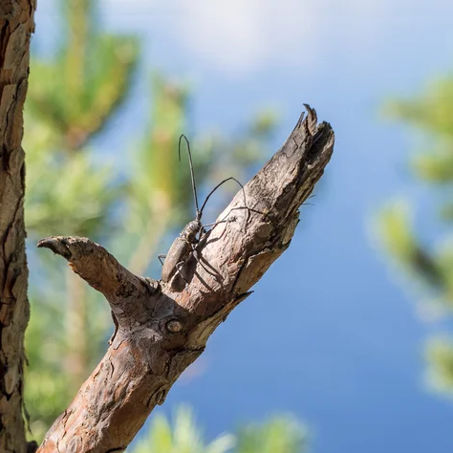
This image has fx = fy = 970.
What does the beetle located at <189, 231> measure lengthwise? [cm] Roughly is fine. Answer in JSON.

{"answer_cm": 5}

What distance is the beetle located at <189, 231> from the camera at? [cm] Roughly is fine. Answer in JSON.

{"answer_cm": 33}

